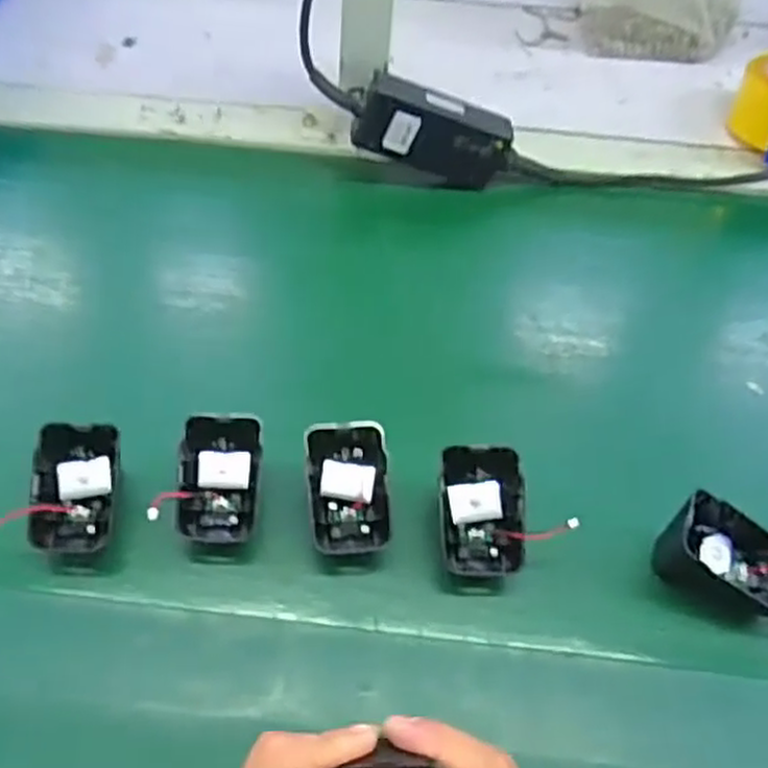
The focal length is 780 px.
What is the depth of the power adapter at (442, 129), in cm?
59.1
